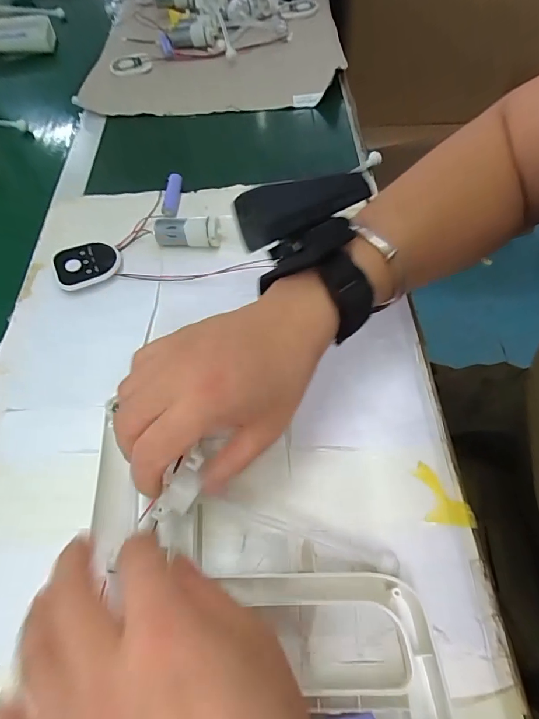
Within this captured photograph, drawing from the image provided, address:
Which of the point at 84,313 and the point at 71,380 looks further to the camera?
the point at 84,313

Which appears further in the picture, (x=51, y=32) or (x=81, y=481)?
(x=51, y=32)

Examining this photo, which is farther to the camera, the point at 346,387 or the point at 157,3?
the point at 157,3

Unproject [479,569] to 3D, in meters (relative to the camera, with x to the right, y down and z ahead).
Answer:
(0.123, 0.123, 0.242)

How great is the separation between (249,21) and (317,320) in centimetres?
61.8

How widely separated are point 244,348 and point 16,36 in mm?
751

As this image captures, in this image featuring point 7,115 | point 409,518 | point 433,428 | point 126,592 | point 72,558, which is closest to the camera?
point 126,592

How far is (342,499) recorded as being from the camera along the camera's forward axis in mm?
268

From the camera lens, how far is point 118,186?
0.600 meters

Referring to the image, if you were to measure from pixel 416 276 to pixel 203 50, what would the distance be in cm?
54.8

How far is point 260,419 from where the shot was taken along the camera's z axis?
209 millimetres

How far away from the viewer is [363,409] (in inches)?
11.86

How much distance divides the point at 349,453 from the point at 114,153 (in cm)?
51.6

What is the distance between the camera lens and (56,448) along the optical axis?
0.289 meters

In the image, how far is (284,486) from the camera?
273 mm

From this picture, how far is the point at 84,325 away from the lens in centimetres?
34.1

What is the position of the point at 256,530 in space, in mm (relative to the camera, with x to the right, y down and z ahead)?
(-8, 108, 260)

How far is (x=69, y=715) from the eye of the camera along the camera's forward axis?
0.128 meters

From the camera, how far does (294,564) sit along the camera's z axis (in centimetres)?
24.8

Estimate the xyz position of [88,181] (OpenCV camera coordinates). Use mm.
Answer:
(-258, -254, 588)

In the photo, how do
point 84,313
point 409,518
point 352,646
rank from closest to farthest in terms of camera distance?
point 352,646 < point 409,518 < point 84,313

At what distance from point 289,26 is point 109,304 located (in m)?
0.537

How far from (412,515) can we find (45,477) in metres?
0.242
